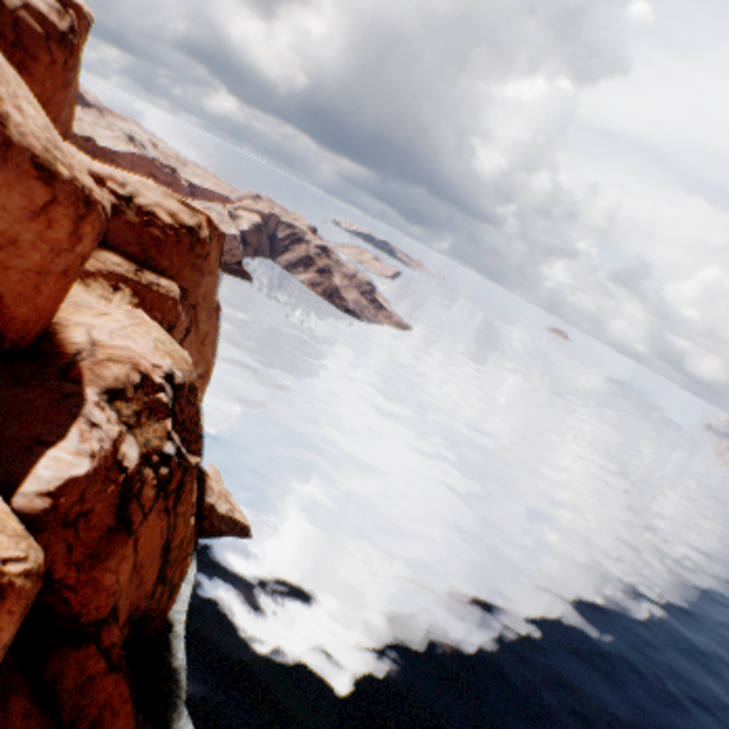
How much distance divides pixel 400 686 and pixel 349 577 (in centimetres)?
1036

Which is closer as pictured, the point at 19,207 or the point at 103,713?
the point at 19,207

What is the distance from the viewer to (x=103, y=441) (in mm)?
25001

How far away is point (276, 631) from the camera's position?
4247 centimetres

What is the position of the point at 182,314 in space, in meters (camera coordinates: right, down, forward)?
(-13.04, -3.47, 46.13)

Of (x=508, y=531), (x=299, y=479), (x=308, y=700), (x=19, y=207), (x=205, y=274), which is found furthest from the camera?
(x=508, y=531)

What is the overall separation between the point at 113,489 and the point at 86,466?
8.51ft

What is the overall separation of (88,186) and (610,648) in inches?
2473

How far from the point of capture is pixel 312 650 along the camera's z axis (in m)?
42.7

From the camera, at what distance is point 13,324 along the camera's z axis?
25.6 m

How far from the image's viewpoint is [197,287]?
4964 cm

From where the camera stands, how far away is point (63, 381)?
87.7 ft

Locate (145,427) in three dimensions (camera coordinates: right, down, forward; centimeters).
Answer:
(-971, 278, 2816)

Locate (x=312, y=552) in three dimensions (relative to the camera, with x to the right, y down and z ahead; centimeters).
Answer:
(-448, 1531, 5331)

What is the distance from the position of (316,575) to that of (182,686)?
17378 mm

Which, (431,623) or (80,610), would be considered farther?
(431,623)

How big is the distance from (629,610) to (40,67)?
76.7 metres

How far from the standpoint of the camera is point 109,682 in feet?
85.1

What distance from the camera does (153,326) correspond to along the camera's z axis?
33.6 m

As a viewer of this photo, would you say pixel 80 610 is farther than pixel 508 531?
No

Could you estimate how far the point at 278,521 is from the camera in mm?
54908

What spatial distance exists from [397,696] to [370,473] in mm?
32489

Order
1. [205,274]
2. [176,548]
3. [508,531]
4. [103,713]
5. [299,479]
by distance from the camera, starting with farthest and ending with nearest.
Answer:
1. [508,531]
2. [299,479]
3. [205,274]
4. [176,548]
5. [103,713]
